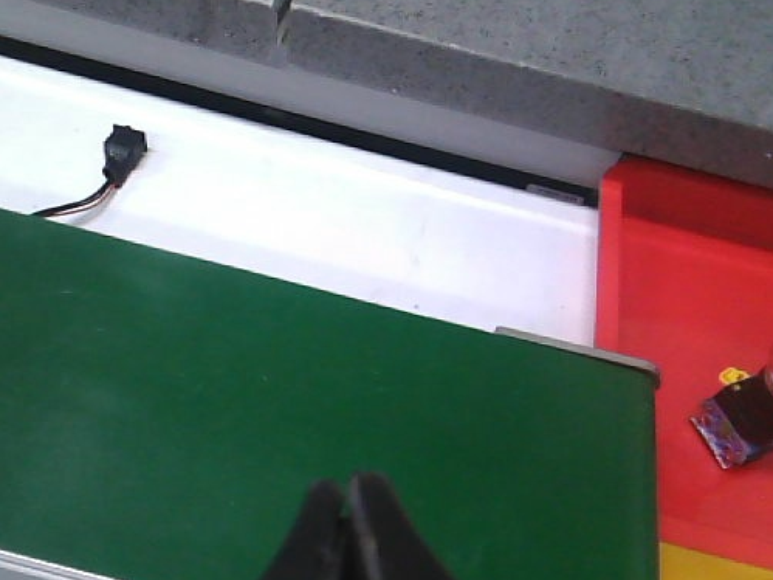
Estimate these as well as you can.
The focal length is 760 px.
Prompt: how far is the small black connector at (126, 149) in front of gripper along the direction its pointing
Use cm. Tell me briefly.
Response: 38.0 cm forward.

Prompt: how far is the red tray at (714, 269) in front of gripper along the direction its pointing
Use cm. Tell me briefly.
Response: 37.3 cm forward.

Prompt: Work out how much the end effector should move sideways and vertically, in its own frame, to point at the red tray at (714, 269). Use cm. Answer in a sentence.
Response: You'd move 23.1 cm to the right and 6.4 cm down.

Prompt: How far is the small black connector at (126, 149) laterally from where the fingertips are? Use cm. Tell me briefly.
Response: 13.8 cm to the left or so.

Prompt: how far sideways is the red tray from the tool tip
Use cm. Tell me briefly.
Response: Something like 23.1 cm to the right.

